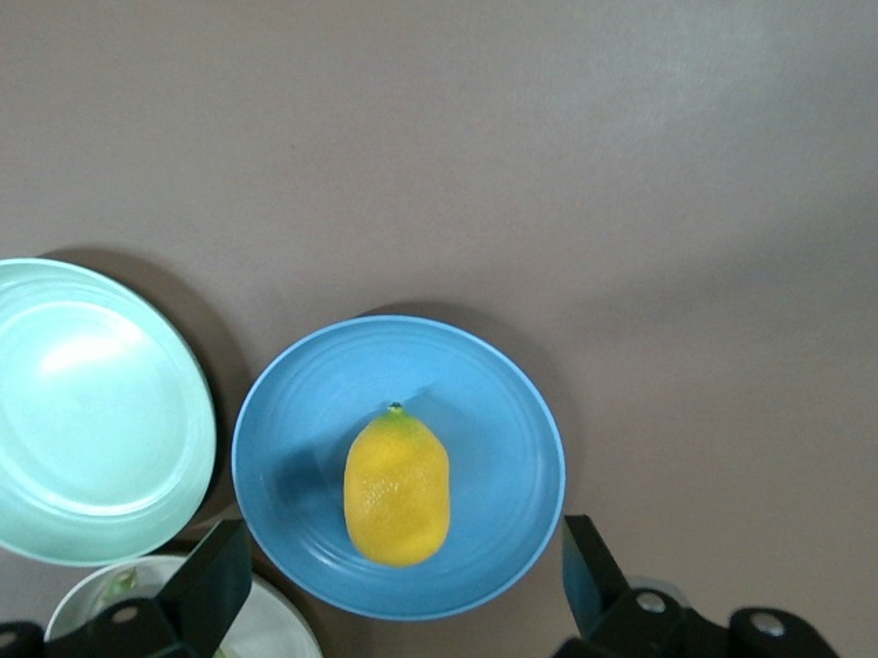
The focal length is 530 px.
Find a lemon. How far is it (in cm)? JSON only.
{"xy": [398, 491], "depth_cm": 27.3}
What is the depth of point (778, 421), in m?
0.316
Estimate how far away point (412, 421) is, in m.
0.302
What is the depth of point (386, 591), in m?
0.337
